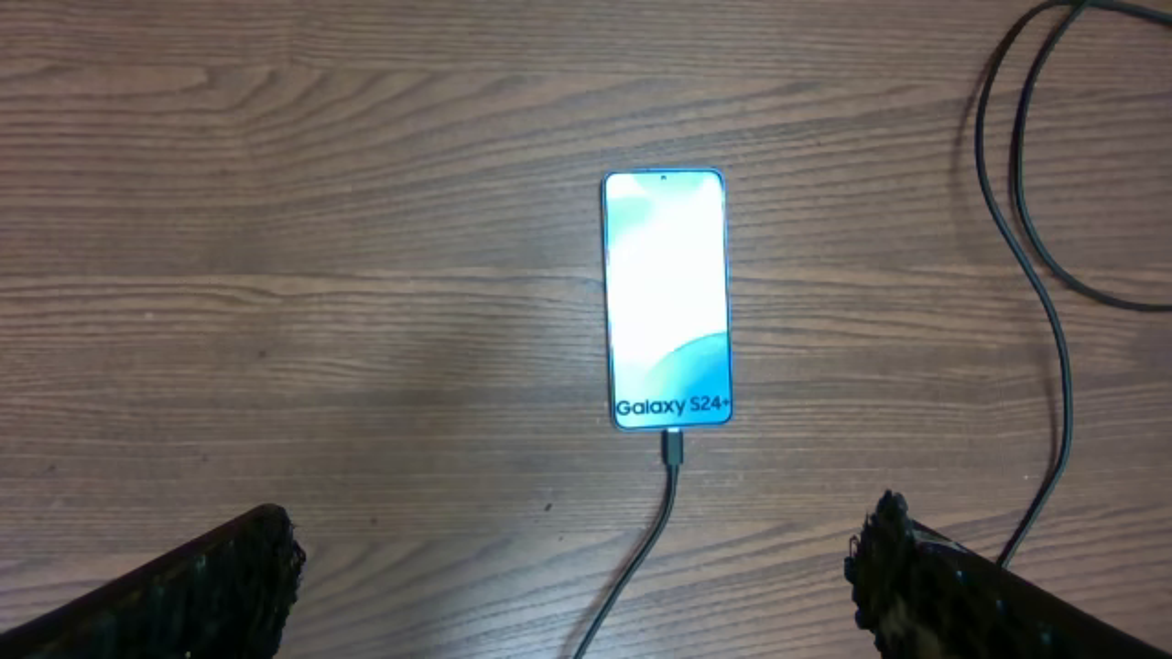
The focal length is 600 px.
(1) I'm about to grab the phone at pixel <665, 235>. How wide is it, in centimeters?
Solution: 7.3
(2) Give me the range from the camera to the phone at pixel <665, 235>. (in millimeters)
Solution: 363
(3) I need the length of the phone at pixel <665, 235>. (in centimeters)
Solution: 15.6
